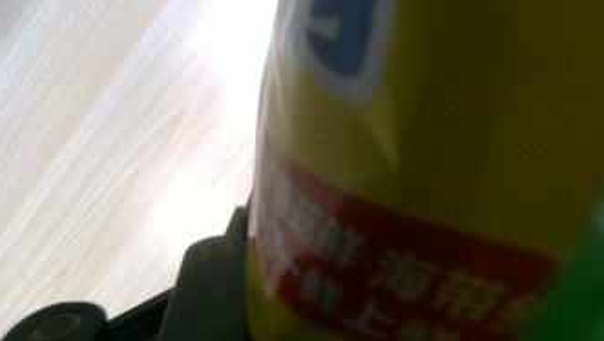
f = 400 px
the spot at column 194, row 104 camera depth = 28.8 centimeters
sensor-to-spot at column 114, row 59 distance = 21.3 centimeters
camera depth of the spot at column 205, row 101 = 29.5 centimeters
